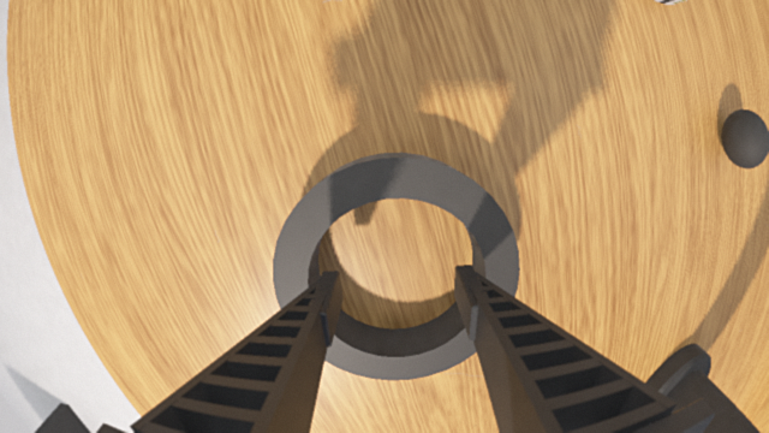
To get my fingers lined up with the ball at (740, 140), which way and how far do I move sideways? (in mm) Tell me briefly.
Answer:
Approximately 214 millimeters right.
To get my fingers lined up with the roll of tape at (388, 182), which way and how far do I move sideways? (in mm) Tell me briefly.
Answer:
Approximately 4 millimeters left.
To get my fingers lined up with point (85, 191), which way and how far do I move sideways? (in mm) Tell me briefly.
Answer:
Approximately 196 millimeters left.
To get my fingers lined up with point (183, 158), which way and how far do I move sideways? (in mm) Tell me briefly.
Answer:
Approximately 108 millimeters left.
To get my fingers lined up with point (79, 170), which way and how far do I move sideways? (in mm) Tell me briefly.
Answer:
Approximately 200 millimeters left.
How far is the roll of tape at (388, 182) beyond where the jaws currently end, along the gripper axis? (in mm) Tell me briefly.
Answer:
Around 7 millimeters to go.
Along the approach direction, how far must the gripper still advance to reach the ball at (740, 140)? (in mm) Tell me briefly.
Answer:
Estimated 10 millimeters.
